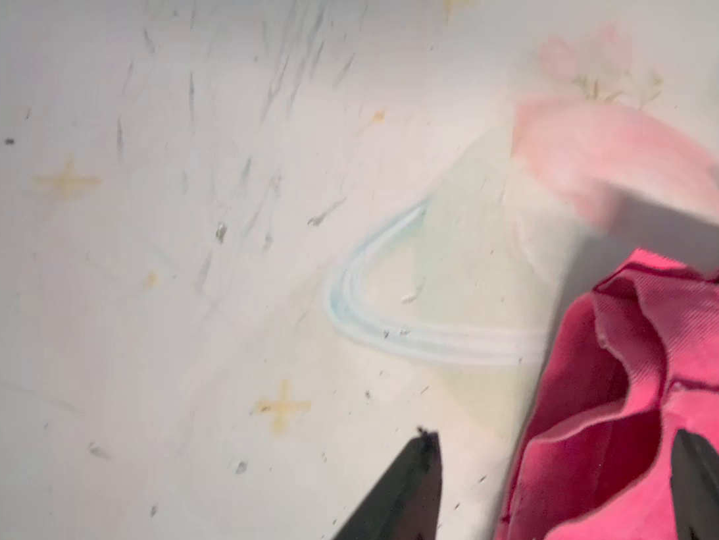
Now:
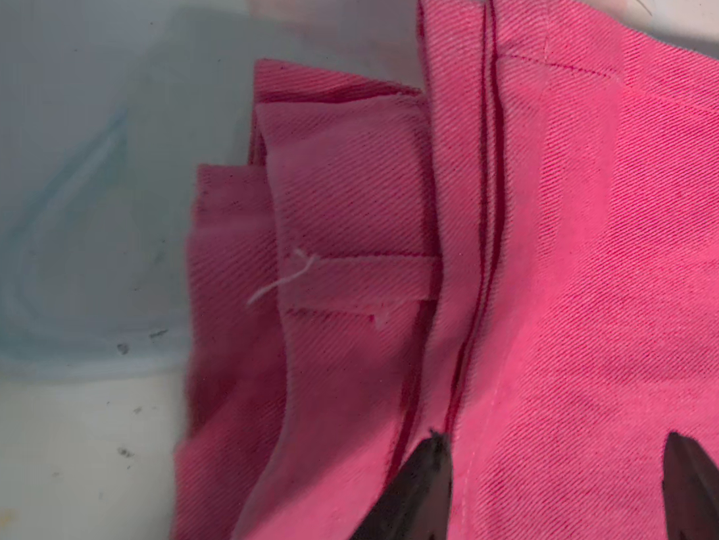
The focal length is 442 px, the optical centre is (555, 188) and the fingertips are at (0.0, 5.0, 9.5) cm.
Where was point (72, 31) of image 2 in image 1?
[419, 142]
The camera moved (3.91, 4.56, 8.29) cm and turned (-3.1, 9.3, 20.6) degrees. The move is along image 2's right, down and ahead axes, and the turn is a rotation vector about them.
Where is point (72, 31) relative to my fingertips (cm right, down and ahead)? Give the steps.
Match in image 1: (419, 142)
Lens distortion: small
Corrected for the turn = (419, 142) rotated by (3.1, -9.3, -20.6) degrees = (324, 182)
Shift in x = 324 - 72 = 252 px
Pixels from centre = 324 - 555 = -231 px
Depth = (focal length * move right - pixels from centre * move ahead) / shift = (442 * 3.91 - (-231) * 8.29) / 252 = (1728.22 - (-1914.99)) / 252 = 3643.21 / 252 = 14.5 cm
Right of the camera ≈ -15.8 cm
Down from the camera ≈ -4.9 cm
From the fingertips = (right, down, depth) - fingertips = (-15.8, -4.9, 14.5) - (0.0, 5.0, 9.5) = (-15.8, -9.9, 5.0) cm
Between the fingers? no
